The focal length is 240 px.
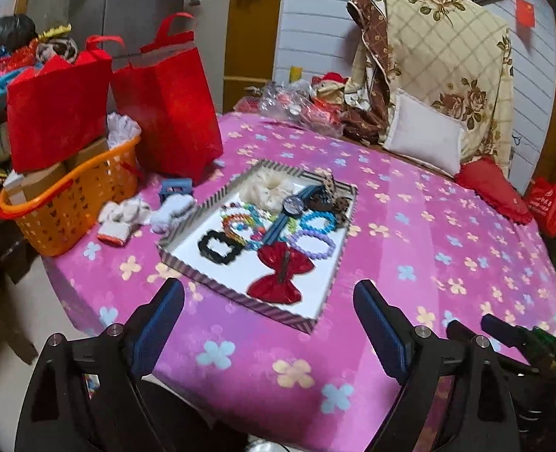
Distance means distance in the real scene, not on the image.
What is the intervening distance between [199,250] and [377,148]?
935 mm

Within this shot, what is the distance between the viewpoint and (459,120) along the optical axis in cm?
89.0

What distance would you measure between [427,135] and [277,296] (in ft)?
3.474

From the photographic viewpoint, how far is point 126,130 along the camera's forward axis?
1.192ft

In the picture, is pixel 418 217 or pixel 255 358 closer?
pixel 255 358

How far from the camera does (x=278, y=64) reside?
1155 mm

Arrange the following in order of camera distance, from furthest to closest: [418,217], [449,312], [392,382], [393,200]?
[393,200]
[418,217]
[449,312]
[392,382]

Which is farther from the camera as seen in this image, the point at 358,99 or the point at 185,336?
the point at 358,99

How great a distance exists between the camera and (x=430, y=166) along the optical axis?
35.05 inches

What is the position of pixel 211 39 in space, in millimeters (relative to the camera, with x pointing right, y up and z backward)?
(-420, 1218, -1146)

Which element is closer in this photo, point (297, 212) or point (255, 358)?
point (255, 358)

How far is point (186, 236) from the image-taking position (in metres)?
0.348

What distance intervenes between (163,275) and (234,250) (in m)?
0.108

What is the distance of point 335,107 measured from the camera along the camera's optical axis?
991mm

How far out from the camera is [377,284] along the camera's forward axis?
1.071 feet

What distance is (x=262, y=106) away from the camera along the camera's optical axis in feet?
2.912

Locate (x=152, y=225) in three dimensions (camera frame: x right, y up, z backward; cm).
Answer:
(-20.3, 0.0, -34.4)

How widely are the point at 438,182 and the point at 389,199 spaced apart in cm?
34.7

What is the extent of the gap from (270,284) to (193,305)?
10.0 cm

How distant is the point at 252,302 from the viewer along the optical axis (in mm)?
261

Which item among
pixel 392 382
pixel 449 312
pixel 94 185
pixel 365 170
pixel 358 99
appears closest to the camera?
pixel 392 382

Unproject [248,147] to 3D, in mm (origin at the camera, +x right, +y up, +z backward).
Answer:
(-84, 230, -664)

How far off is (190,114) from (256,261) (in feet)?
0.925
